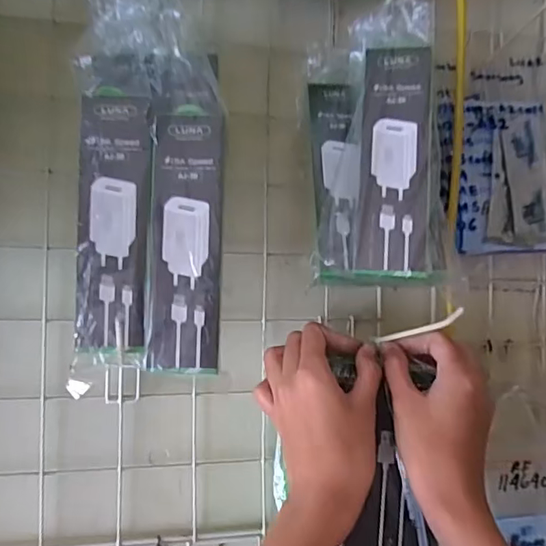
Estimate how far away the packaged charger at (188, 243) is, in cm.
31.1
